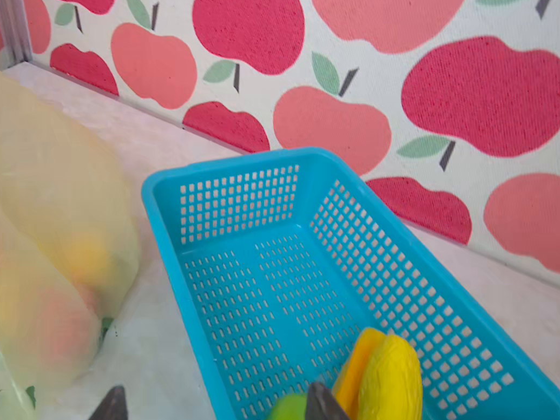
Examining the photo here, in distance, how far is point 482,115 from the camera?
536 millimetres

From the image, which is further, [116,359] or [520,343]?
[520,343]

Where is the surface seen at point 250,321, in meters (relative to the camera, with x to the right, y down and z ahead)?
(-0.037, 0.118, 0.416)

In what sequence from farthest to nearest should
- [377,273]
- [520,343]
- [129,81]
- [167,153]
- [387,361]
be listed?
[129,81], [167,153], [520,343], [377,273], [387,361]

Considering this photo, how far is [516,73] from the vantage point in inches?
19.66

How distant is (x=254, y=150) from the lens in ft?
2.199

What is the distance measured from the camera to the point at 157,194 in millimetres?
382

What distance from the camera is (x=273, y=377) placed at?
38.1 cm

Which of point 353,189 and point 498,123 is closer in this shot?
point 353,189

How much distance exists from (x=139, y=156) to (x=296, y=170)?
260 mm

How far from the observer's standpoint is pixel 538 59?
0.486m

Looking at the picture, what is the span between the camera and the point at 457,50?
504mm

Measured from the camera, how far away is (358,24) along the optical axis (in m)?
0.516

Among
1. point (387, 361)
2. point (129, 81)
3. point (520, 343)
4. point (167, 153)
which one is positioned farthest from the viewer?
point (129, 81)

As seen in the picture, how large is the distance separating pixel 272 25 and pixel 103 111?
33.4 centimetres

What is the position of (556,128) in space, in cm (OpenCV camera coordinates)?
(33.6, -9.7, 52.2)

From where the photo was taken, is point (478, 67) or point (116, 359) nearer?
point (116, 359)

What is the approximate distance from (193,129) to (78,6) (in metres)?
0.305

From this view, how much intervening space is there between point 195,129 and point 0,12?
46.2 centimetres

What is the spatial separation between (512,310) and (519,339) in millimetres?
42

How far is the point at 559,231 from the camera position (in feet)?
1.940

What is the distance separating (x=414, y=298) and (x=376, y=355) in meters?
0.105

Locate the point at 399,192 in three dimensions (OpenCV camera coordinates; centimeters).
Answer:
(18.4, -2.8, 63.1)
